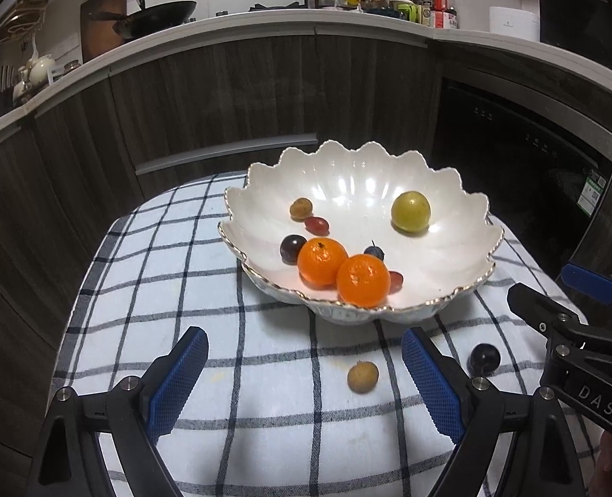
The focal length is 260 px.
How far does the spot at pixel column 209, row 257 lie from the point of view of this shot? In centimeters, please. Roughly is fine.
29cm
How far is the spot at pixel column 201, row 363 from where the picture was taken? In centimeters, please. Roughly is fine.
10cm
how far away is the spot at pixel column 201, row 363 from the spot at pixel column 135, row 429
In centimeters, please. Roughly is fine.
5cm
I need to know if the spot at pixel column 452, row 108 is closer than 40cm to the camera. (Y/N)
N
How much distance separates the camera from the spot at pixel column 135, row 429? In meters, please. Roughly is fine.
0.05m
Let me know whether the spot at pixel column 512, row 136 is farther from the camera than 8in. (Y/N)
Y
